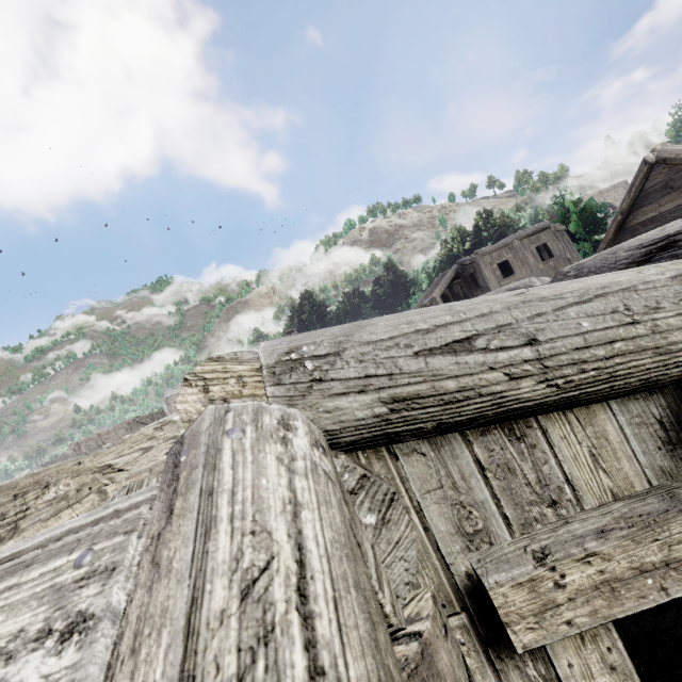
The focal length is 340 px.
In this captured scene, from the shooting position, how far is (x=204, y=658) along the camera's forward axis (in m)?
0.39

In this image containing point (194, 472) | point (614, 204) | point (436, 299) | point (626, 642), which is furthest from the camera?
point (614, 204)

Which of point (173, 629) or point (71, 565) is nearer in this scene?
point (173, 629)

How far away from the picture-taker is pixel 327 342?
41.5 inches

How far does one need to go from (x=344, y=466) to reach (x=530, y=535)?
0.63 meters

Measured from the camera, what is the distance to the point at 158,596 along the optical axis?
1.61ft

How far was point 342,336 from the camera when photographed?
106cm

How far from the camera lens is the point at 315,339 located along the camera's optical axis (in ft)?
3.52

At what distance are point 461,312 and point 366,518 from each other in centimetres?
68

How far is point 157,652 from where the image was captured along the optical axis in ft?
1.38

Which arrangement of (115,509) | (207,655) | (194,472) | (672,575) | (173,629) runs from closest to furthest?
1. (207,655)
2. (173,629)
3. (194,472)
4. (115,509)
5. (672,575)

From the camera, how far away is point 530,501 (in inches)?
42.2

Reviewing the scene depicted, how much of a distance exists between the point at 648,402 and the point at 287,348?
1169 millimetres

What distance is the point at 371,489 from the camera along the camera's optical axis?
0.97 meters

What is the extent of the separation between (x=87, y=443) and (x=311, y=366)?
127 feet

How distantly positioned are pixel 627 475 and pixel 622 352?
0.41m

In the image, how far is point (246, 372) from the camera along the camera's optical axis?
1.06 meters

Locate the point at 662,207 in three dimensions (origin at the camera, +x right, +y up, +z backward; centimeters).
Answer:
(804, 335, -853)

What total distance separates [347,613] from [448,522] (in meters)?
0.71

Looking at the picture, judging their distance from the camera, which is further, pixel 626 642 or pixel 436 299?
pixel 436 299

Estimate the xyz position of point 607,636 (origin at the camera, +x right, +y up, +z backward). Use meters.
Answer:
(0.79, -0.87, -1.00)

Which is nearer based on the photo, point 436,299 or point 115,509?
point 115,509

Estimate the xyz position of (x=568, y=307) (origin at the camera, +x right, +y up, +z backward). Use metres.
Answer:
(0.71, 0.10, -1.06)
